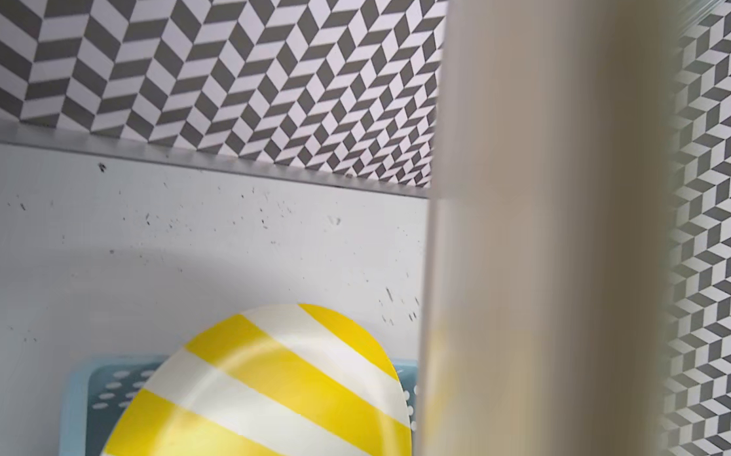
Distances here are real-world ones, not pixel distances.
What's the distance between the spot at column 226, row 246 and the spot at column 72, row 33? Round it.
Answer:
9 inches.
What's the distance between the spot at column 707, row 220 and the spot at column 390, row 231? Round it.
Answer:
18 inches.
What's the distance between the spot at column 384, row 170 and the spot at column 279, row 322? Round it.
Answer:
16 inches.
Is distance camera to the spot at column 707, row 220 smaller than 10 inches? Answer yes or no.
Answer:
No.
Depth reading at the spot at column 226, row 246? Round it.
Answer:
19 inches.
